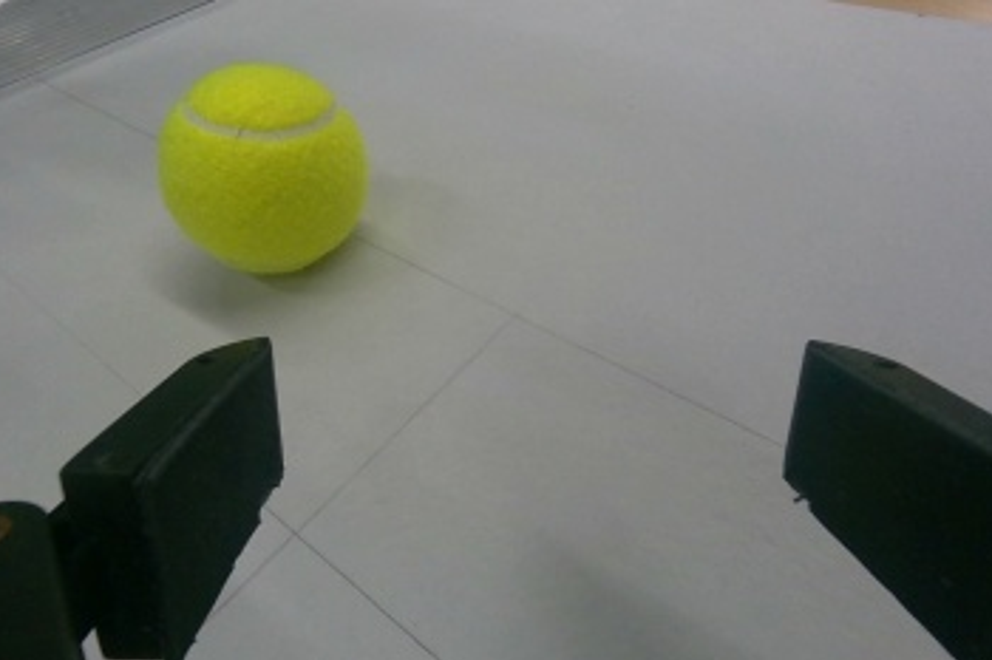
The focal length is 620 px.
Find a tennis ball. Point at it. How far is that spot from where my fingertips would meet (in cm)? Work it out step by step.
Where the fingertips would meet: pixel (523, 386), depth: about 11.2 cm
Tennis ball: pixel (262, 143), depth: about 17.5 cm
Forward = object depth - fingertip depth = 17.5 - 11.2 = 6.3 cm
Right of the fingertips: about -6.9 cm
Down from the fingertips: about -6.5 cm
Distance = sqrt(forward^2 + right^2 + down^2) = sqrt(6.3^2 + (-6.9)^2 + (-6.5)^2) = 11.4 cm
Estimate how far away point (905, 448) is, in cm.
7.3
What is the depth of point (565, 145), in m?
0.26
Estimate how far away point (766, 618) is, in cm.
13.3
